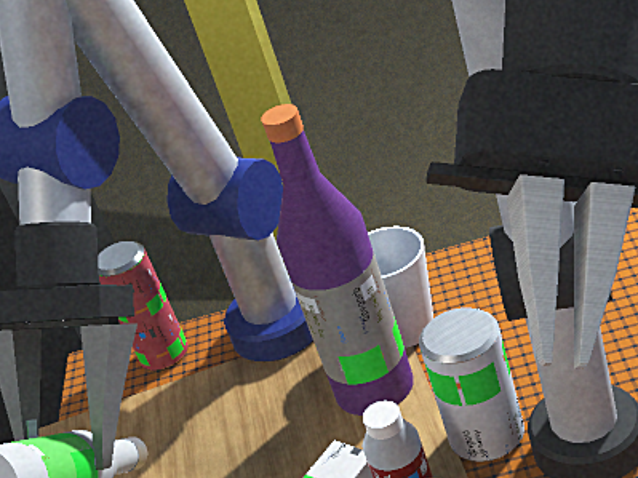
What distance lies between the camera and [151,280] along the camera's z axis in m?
1.204

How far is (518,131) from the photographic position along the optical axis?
555 millimetres

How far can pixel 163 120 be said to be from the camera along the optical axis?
3.432 feet

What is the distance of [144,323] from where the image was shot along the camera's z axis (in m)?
1.215

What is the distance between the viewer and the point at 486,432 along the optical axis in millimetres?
1001

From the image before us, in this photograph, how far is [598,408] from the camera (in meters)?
0.947

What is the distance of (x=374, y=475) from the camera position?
98.3 cm

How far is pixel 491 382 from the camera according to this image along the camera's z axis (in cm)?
97.6

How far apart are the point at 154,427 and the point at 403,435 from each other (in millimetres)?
318

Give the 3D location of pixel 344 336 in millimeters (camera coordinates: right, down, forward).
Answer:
(22, 85, 1058)

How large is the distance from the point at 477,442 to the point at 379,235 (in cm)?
25.1

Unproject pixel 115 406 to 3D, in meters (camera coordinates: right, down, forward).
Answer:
(-0.166, 0.137, 0.997)

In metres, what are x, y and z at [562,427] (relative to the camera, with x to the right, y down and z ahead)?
(0.193, 0.150, 0.965)

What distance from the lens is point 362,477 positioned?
101.2cm
